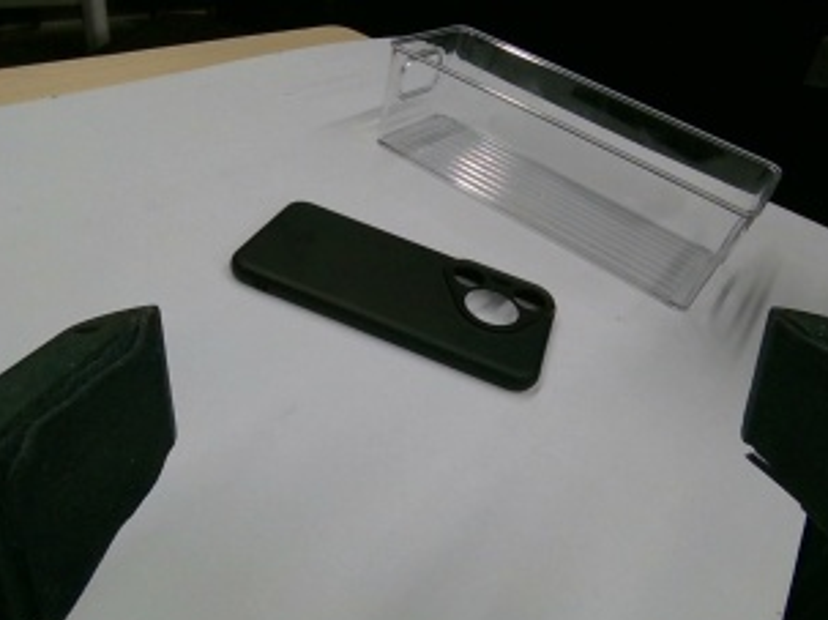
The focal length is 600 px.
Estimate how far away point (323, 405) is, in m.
0.254
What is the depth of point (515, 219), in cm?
40.9
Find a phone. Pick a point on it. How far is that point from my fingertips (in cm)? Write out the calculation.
Where the fingertips would meet: at (474, 338), depth ~ 11.2 cm
Phone: at (438, 304), depth ~ 30.5 cm
Ahead = object depth - fingertip depth = 30.5 - 11.2 = 19.3 cm
Right of the fingertips ~ -0.1 cm
Down from the fingertips ~ -1.4 cm
Total distance = sqrt(ahead**2 + right**2 + down**2) = sqrt(19.3**2 + (-0.1)**2 + (-1.4)**2) = 19.4 cm
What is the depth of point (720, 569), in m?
0.238
